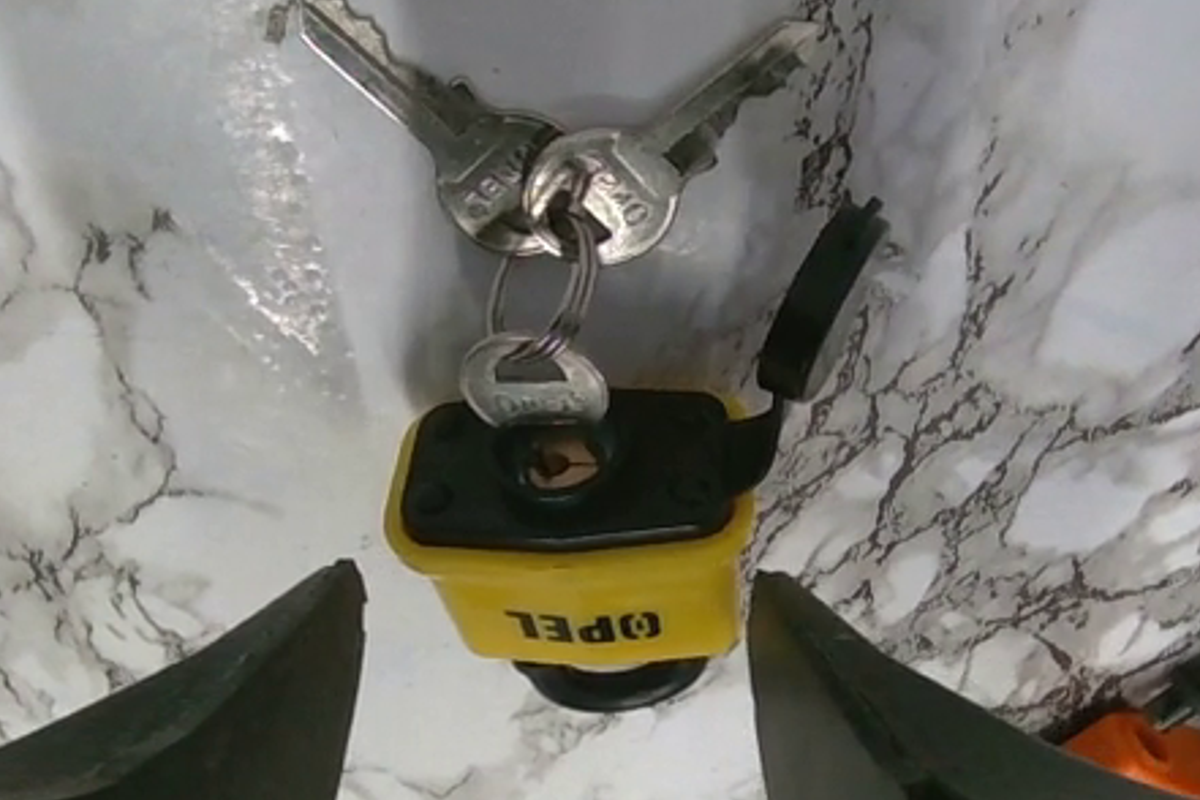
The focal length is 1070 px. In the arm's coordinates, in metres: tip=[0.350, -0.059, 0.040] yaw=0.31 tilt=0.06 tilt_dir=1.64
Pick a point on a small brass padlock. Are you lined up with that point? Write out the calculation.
Small brass padlock: at (578, 548)
Where the gripper would land: (555, 593)
Gap right in the image ≈ 0.004 m
Gap up in the image ≈ 0.015 m
Image right, in the arm's axes = (cos(yaw), sin(yaw)) = (cos(0.31), sin(0.31)) = (0.952, 0.305)
Image up, in the arm's axes = (-sin(yaw), cos(yaw)) = (-0.305, 0.952)
Move = gap right × image right + gap up × image up = 0.004 × (0.952, 0.305) + 0.015 × (-0.305, 0.952) = (-0.001, 0.015) m
Target = tip + move = (0.350, -0.059) + (-0.001, 0.015) = (0.349, -0.044) m
Distance to move = √((-0.001)² + 0.015²) = 0.015 m
Lined up (within 0.02 m)? 0.015 < 0.02, so yes
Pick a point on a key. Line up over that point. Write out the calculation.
Key: at (638, 172)
Where the gripper would land: (555, 593)
Gap right in the image ≈ 0.011 m
Gap up in the image ≈ 0.052 m
Image right, in the arm's axes = (cos(yaw), sin(yaw)) = (cos(0.31), sin(0.31)) = (0.952, 0.305)
Image up, in the arm's axes = (-sin(yaw), cos(yaw)) = (-0.305, 0.952)
Move = gap right × image right + gap up × image up = 0.011 × (0.952, 0.305) + 0.052 × (-0.305, 0.952) = (-0.005, 0.053) m
Target = tip + move = (0.350, -0.059) + (-0.005, 0.053) = (0.345, -0.006) m
Distance to move = √((-0.005)² + 0.053²) = 0.053 m
Lined up before the move (within 0.02 m)? 0.053 ≥ 0.02, so no
